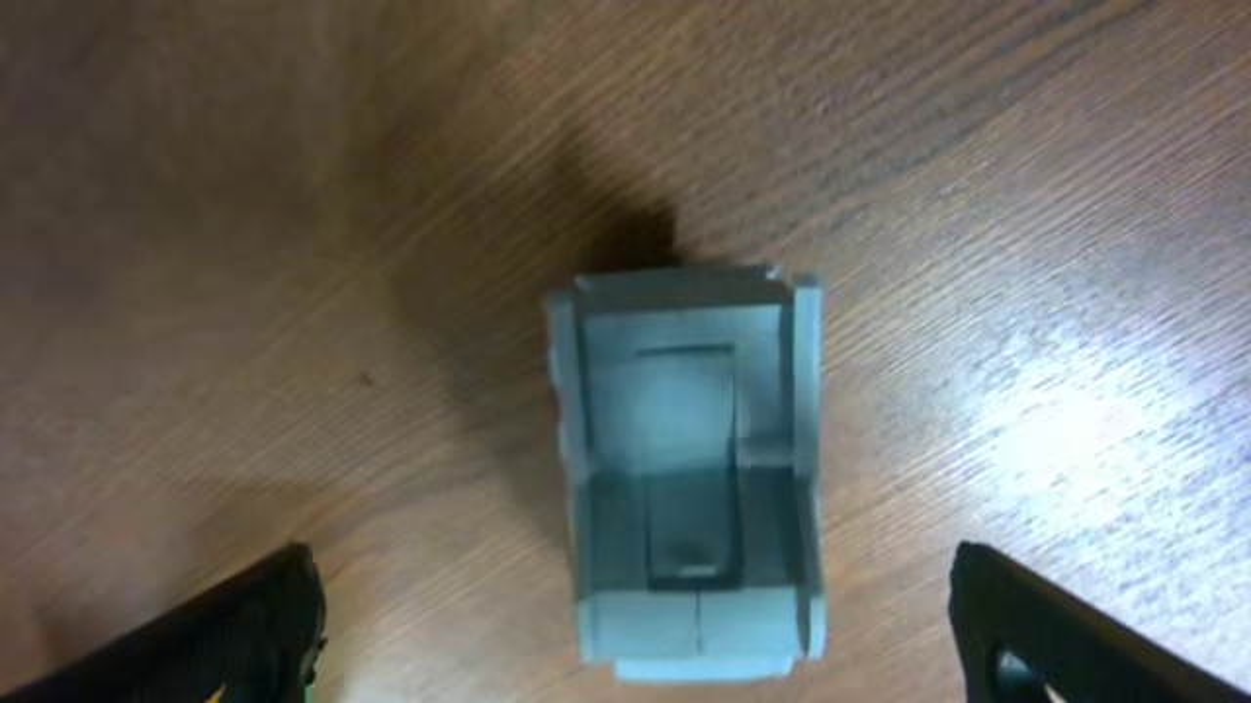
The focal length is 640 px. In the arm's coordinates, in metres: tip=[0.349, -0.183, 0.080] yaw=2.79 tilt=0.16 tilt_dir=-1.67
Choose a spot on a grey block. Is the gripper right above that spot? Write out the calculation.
Grey block: at (685, 358)
Spot straight below the gripper: (624, 503)
Gap right in the picture ≈ 0.010 m
Gap up in the picture ≈ 0.027 m
Picture right, in the arm's axes = (cos(yaw), sin(yaw)) = (cos(2.79), sin(2.79)) = (-0.939, 0.344)
Picture up, in the arm's axes = (-sin(yaw), cos(yaw)) = (-0.344, -0.939)
Move = gap right * picture right + gap up * picture up = 0.010 * (-0.939, 0.344) + 0.027 * (-0.344, -0.939) = (-0.019, -0.022) m
Goal = tip + move = (0.349, -0.183) + (-0.019, -0.022) = (0.330, -0.205) m
Distance to move = sqrt((-0.019)^2 + (-0.022)^2) = 0.029 m
Lined up (within 0.02 m)? 0.029 >= 0.02, so no
